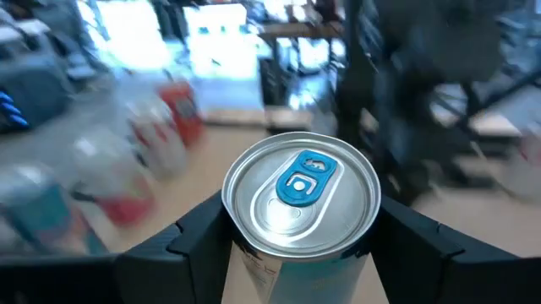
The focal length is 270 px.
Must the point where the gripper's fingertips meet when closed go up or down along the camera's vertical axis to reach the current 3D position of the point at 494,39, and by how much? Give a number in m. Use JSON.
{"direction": "up", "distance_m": 0.113}

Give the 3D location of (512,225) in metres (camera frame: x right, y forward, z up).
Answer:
(0.332, 0.375, -0.099)

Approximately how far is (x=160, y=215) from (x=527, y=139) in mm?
535

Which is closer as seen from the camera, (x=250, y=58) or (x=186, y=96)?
(x=186, y=96)

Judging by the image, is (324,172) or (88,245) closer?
(324,172)

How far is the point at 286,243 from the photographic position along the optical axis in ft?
0.25

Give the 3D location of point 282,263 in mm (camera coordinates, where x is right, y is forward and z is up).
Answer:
(3, 77, -31)

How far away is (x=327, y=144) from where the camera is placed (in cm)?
10.0

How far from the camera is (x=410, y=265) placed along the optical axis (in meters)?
0.07

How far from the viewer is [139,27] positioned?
399.7 cm

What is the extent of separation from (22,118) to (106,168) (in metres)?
3.33

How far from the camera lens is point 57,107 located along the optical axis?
118.30 inches

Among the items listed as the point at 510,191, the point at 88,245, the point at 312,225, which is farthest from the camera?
the point at 510,191

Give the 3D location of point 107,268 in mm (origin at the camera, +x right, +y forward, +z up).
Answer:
(-21, 35, -15)

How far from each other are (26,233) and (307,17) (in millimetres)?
1770

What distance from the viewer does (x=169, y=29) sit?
154.49 inches

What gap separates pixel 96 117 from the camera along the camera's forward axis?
2930 mm

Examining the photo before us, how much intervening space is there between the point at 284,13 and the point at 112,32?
11.255ft

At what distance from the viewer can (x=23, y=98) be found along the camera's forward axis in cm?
268.0

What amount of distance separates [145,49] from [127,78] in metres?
0.59

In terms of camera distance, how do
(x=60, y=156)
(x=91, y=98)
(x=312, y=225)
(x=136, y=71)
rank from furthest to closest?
(x=136, y=71)
(x=91, y=98)
(x=60, y=156)
(x=312, y=225)

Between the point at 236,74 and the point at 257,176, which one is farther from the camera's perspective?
the point at 236,74

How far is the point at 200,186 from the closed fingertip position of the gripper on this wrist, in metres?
0.35

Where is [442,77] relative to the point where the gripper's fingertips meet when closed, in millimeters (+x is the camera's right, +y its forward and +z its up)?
(134, 121, 85)

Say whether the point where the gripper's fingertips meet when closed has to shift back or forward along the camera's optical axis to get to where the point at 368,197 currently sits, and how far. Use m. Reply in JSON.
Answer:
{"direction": "back", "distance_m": 0.023}

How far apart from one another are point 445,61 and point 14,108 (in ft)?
11.78

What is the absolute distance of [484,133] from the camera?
0.53m
